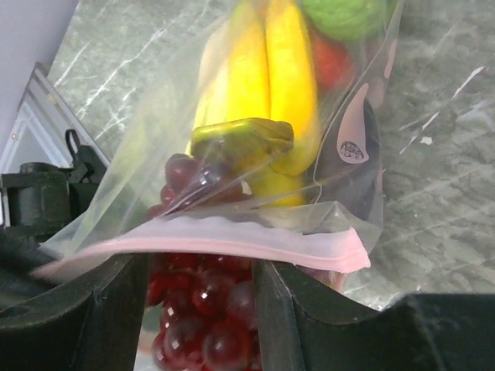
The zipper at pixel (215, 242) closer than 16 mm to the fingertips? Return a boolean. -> False
